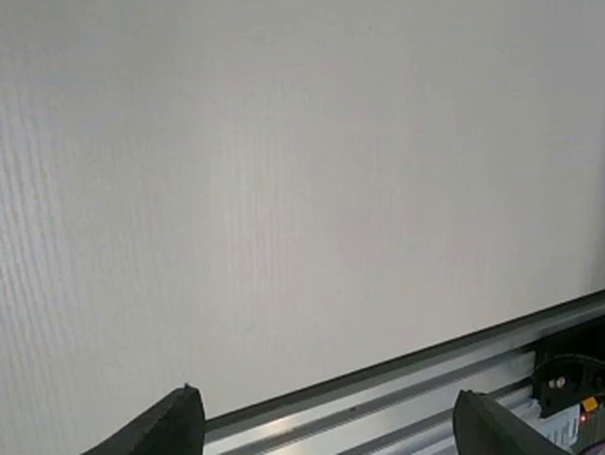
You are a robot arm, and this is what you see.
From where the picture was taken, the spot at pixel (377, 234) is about 0.436 m away.
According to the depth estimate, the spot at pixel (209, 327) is 0.374 m from the camera.
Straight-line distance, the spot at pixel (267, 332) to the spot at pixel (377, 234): 0.094 m.
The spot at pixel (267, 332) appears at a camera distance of 0.397 m.
